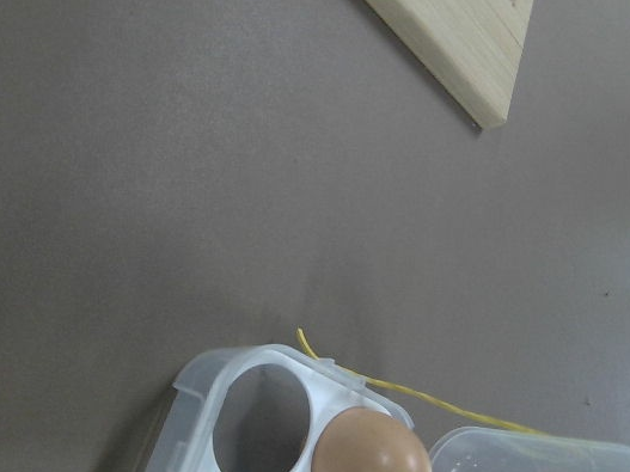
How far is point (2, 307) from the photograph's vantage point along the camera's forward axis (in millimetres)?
170

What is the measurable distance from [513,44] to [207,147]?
0.24 meters

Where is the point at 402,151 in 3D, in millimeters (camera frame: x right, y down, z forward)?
(48, -46, 304)

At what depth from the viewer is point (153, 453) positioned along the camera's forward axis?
190 mm

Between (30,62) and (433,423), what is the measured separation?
246 mm

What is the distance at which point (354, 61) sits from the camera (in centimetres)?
28.7

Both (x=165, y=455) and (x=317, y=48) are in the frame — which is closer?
(x=165, y=455)

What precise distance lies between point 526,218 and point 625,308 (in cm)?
17.1

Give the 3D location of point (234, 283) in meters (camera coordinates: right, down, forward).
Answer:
(-0.032, 0.019, 0.224)

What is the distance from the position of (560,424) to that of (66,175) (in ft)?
1.15

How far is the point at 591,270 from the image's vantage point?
0.44 metres

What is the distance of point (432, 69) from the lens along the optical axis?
326 mm

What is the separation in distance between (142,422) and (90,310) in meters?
0.04

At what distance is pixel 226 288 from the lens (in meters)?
0.22

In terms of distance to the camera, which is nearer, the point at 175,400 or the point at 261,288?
the point at 175,400

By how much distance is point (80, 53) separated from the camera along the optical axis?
0.20m

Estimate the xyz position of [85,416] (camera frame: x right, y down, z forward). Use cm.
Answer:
(-7.5, 5.9, 18.1)

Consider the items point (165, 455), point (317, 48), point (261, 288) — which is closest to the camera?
point (165, 455)

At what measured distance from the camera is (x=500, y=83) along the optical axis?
34.8 cm

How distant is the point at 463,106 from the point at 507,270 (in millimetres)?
108

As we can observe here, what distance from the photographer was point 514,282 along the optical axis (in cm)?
36.3

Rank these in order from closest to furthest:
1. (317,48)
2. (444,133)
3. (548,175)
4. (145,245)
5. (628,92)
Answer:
(145,245)
(317,48)
(444,133)
(548,175)
(628,92)
